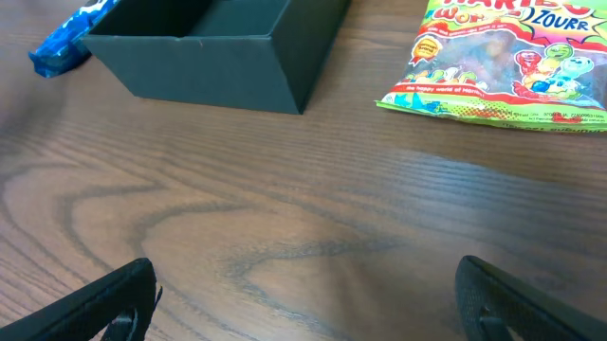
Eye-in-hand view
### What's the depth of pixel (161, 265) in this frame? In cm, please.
22.3 cm

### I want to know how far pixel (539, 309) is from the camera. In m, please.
0.064 m

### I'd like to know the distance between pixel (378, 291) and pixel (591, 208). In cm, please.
12.9 cm

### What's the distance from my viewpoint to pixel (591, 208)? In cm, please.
17.3 cm

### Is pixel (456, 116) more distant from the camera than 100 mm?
yes

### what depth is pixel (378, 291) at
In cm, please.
17.8 cm

